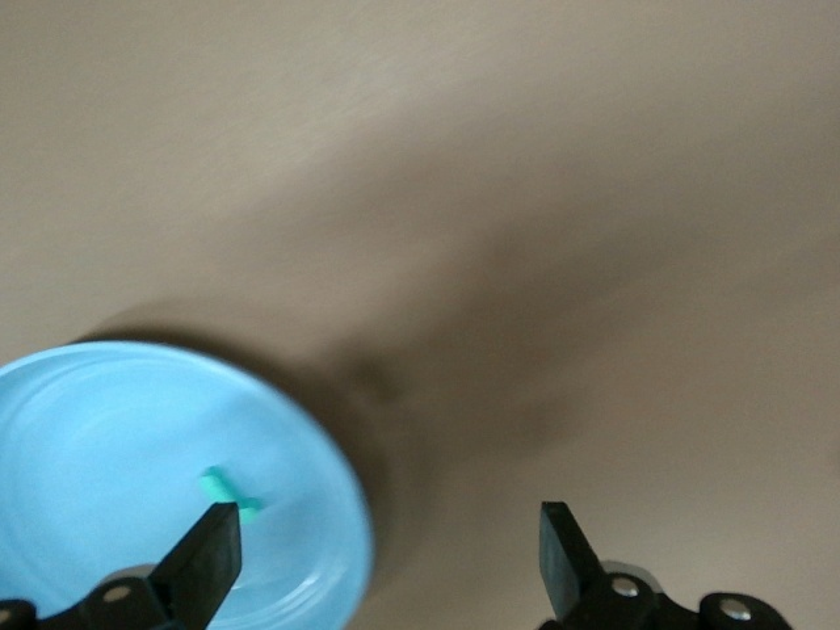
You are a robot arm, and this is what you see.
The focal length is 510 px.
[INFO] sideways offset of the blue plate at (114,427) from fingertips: left: 0.133 m
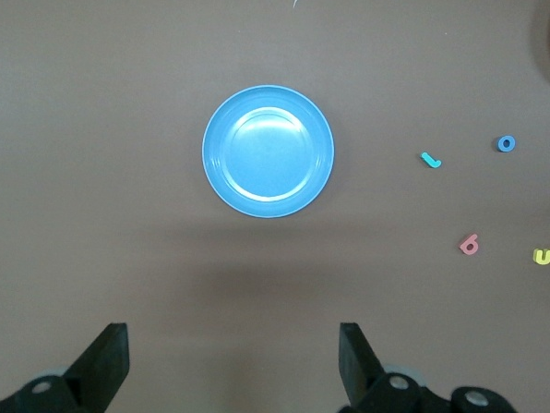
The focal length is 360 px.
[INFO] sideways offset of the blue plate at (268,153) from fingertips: right: 0.026 m
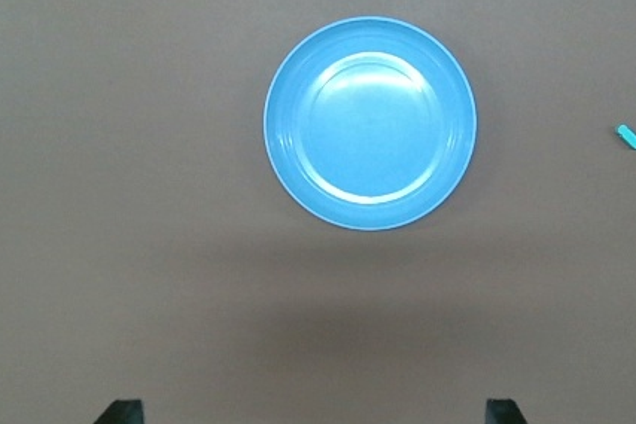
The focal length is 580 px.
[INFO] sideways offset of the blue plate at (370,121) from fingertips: right: 0.026 m
